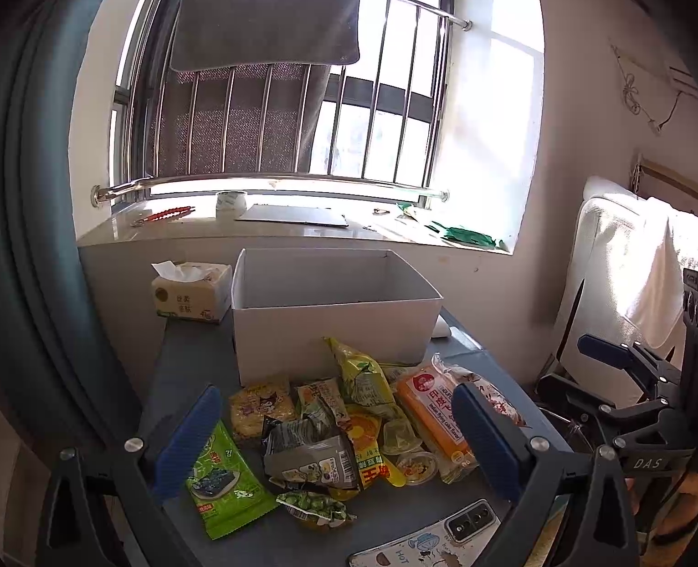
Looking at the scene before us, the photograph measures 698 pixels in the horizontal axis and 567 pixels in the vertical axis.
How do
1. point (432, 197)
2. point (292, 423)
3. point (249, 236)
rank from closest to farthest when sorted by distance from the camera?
point (292, 423)
point (249, 236)
point (432, 197)

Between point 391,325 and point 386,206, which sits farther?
point 386,206

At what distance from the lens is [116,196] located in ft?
1.950

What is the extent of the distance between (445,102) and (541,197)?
633 mm

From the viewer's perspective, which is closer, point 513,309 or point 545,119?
point 545,119

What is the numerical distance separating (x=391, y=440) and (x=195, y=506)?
22.2 cm

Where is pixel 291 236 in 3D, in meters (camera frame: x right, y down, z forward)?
(-0.119, -0.099, 0.571)

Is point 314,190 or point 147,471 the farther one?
point 314,190

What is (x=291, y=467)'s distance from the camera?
0.663ft

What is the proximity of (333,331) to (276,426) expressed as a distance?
5.52 inches

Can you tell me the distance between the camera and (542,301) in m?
0.919

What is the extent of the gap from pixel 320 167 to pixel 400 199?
1.419ft

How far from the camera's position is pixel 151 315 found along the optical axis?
533 millimetres

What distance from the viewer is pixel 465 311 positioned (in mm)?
808

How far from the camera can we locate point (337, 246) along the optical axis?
60.7 centimetres

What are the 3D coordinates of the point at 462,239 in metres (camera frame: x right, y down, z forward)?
(0.330, -0.131, 0.767)

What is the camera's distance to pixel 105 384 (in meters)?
0.454

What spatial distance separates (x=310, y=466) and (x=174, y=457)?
0.571 ft

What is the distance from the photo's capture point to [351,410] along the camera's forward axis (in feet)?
0.996

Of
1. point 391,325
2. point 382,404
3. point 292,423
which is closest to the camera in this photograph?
point 292,423

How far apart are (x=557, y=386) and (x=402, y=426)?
0.656 feet

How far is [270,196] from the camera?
3.228 feet

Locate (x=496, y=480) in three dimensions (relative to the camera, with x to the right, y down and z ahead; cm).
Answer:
(4.9, 6.2, 6.4)
